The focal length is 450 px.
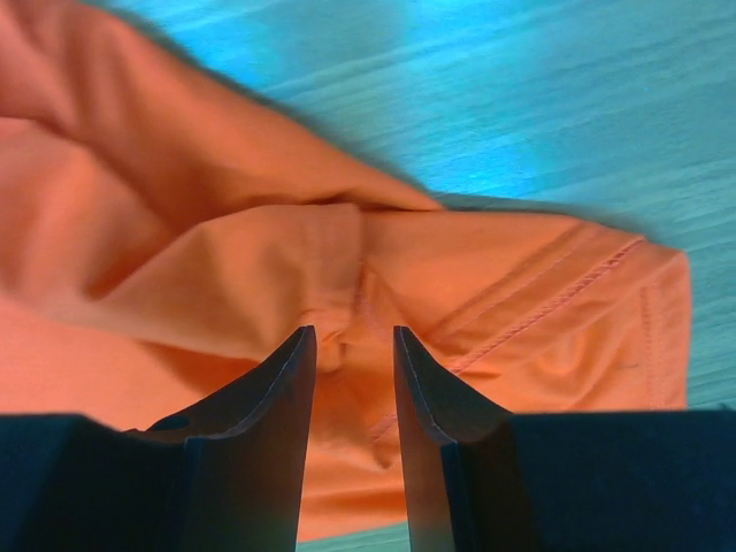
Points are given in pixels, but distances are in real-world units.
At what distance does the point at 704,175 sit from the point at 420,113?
11.8cm

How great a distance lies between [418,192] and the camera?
169 mm

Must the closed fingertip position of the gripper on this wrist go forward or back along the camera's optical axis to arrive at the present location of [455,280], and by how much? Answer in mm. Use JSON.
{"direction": "forward", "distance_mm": 32}

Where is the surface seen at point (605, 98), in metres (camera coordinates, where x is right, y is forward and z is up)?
(0.086, 0.163, 0.066)

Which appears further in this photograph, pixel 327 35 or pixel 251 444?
pixel 327 35

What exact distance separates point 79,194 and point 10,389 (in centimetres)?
14.0

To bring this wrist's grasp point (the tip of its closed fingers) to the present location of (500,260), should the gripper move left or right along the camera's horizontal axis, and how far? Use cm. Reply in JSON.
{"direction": "right", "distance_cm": 5.7}

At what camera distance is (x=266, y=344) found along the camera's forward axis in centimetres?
16.3

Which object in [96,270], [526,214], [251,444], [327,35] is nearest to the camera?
[251,444]

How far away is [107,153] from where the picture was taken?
0.470ft

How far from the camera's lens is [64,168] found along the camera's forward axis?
131 mm

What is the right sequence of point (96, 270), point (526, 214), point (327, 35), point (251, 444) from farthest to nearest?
point (526, 214), point (327, 35), point (96, 270), point (251, 444)

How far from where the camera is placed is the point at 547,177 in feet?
0.577

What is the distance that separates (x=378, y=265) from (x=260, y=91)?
7.6 centimetres

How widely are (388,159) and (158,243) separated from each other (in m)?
0.086

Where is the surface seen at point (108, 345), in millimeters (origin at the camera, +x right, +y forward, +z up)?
(-118, 201, -30)

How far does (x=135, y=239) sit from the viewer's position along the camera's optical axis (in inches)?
5.42

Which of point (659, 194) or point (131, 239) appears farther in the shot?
point (659, 194)

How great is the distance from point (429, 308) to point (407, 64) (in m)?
0.093

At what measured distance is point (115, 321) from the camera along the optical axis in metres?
0.133

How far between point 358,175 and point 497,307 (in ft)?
0.253

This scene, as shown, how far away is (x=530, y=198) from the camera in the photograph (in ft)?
0.589

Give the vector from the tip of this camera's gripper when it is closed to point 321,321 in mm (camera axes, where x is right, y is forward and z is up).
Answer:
(-13, 26, 3)

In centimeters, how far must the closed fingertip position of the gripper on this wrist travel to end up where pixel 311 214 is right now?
4.4

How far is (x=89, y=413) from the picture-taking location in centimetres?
21.8

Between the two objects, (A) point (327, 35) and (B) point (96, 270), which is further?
(A) point (327, 35)

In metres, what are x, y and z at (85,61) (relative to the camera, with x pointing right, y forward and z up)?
(-0.088, 0.138, 0.067)
